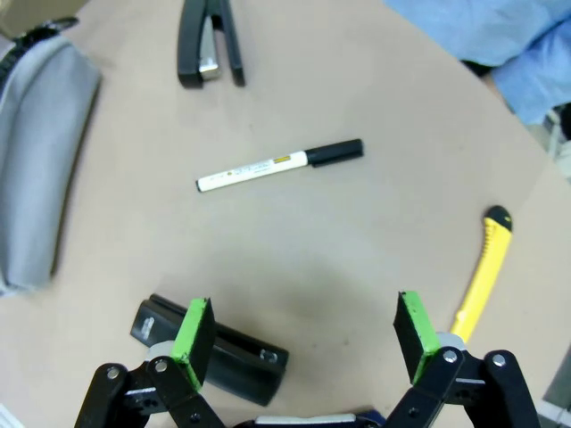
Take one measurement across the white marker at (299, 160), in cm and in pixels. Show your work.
Actual span ≈ 13.6 cm
Edges: (197, 183), (362, 147)
Span in pixels = √((362 - 197)² + (183 - 147)²) = 169 px
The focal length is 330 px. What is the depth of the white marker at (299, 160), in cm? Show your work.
Distance from the camera = focal length · actual span / span in pixels = 330 · 13.6 / 169 = 26.6 cm
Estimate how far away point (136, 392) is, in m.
0.084
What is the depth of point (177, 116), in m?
0.252
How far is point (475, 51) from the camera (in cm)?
28.8
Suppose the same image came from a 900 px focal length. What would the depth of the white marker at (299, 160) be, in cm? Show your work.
Distance from the camera = focal length · actual span / span in pixels = 900 · 13.6 / 169 = 72.4 cm
